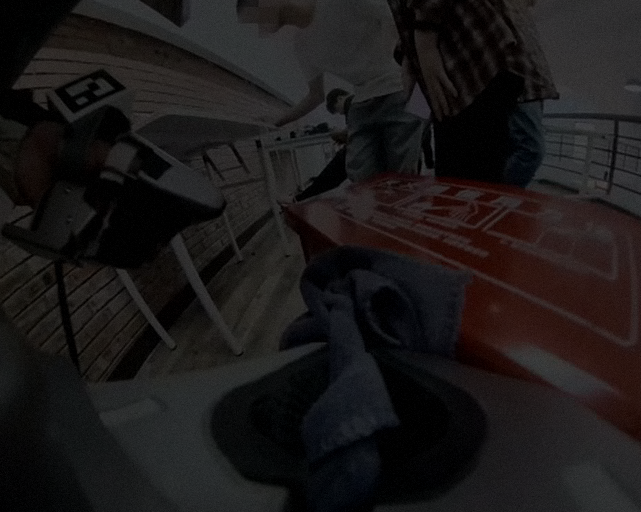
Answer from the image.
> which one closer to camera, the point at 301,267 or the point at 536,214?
the point at 536,214
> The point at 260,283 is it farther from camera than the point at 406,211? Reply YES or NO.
YES
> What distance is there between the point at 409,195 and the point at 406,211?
45 mm
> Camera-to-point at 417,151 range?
809 mm
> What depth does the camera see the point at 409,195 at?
191 mm
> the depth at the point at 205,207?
163 mm
